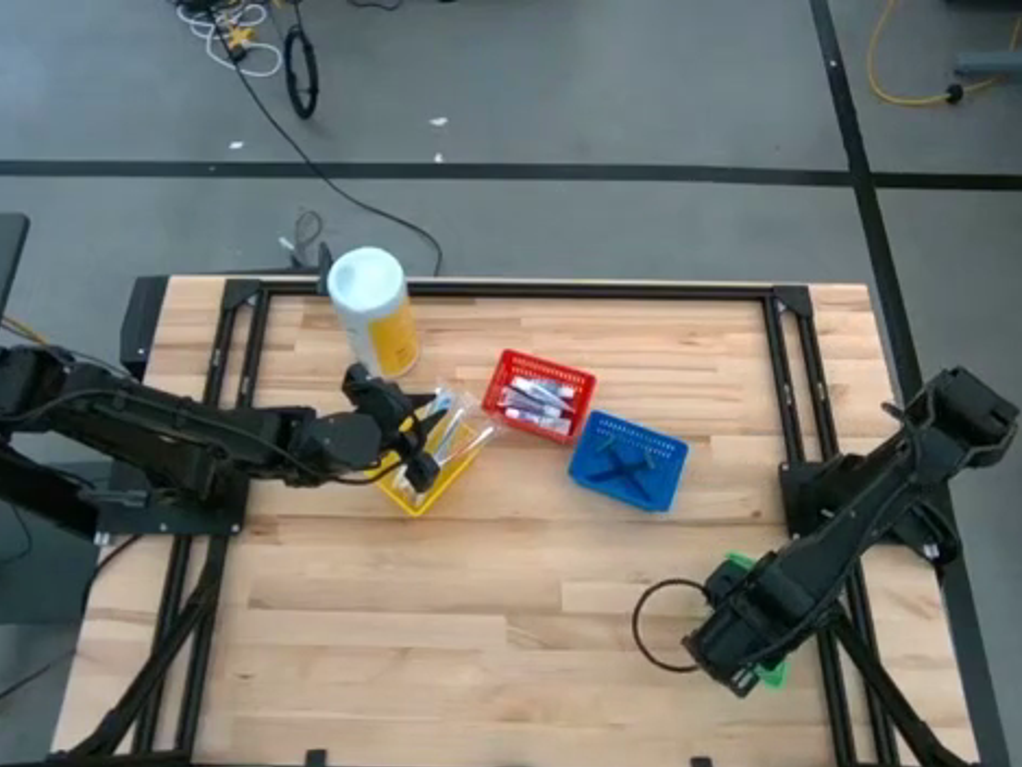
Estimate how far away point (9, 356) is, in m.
0.697
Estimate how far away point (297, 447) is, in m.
0.765
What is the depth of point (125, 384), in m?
0.705
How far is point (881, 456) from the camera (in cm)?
80.6
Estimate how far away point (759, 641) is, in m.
0.705
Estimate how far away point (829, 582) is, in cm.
64.3
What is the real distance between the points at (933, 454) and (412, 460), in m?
0.541
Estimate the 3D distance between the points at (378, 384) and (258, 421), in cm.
13.8
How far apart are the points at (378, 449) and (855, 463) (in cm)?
60.2
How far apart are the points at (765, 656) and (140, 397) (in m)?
0.740
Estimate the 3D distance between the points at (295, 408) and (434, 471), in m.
0.177
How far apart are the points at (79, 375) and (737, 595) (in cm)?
69.1
